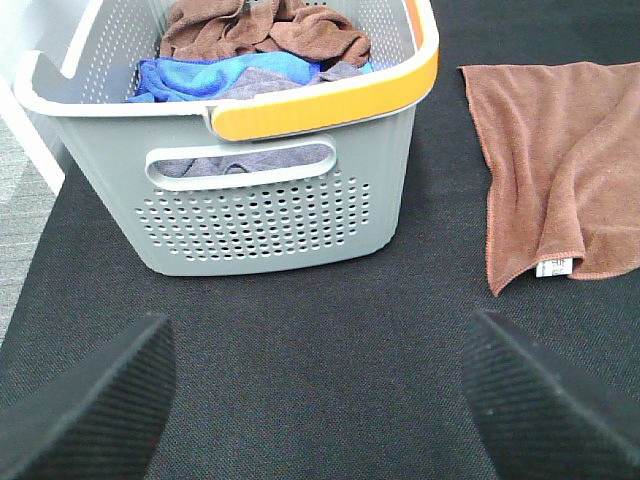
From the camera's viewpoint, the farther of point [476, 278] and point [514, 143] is point [514, 143].
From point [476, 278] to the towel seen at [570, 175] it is 139 mm.
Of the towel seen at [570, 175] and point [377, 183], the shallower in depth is point [377, 183].
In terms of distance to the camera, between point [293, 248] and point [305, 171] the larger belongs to point [293, 248].
